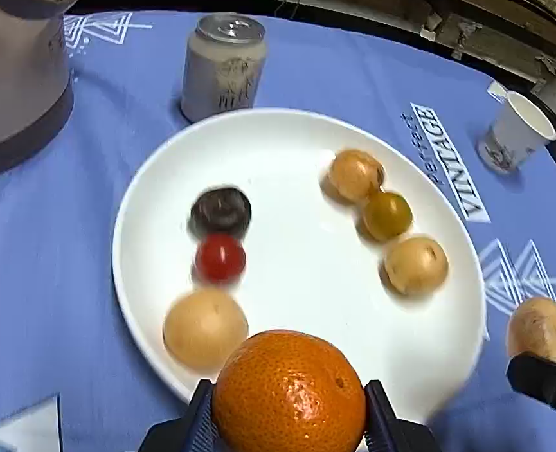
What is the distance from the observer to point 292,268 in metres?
0.266

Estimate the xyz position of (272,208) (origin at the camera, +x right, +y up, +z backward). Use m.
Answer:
(-0.004, 0.013, -0.291)

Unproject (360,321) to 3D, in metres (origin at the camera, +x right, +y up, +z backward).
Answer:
(0.055, -0.063, -0.254)

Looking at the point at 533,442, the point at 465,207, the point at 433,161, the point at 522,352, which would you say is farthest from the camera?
the point at 433,161

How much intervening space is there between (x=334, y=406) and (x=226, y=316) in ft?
0.380

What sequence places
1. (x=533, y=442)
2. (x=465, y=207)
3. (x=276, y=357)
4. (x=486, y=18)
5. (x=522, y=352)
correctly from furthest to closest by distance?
(x=486, y=18), (x=465, y=207), (x=533, y=442), (x=522, y=352), (x=276, y=357)

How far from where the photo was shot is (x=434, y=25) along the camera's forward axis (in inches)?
45.86

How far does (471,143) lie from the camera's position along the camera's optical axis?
1.428ft

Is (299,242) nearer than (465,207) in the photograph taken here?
Yes

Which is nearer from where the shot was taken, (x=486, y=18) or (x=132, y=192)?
(x=132, y=192)

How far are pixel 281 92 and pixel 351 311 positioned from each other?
236 mm

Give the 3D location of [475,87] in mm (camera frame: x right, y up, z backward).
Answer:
(298, 225, -532)

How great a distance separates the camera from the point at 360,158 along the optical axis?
0.952ft

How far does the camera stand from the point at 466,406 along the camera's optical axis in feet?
0.792

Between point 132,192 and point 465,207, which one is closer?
point 132,192

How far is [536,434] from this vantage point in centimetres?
23.8

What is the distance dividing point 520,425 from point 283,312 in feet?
0.702

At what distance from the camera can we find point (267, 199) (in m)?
0.295

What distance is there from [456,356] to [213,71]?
0.270m

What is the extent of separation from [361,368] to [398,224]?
107mm

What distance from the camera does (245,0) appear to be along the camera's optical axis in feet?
3.672

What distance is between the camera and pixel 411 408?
0.206 meters

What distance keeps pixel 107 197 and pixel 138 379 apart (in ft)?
0.444
